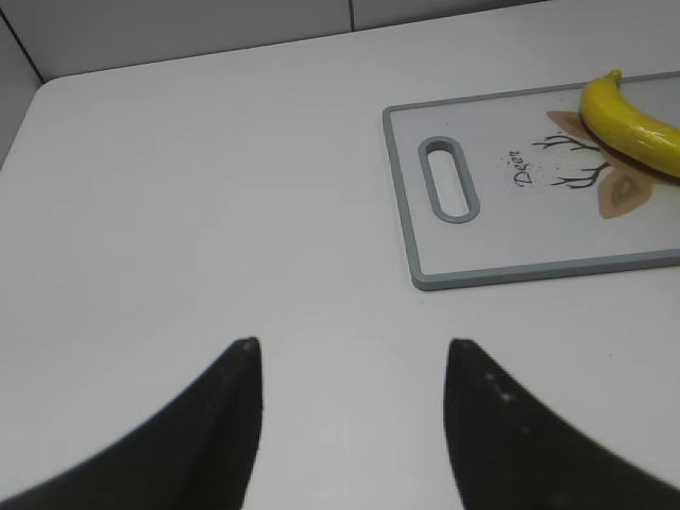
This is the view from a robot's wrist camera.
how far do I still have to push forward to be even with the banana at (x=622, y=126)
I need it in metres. 0.353 m
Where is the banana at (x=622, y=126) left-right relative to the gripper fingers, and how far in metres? 0.233 m right
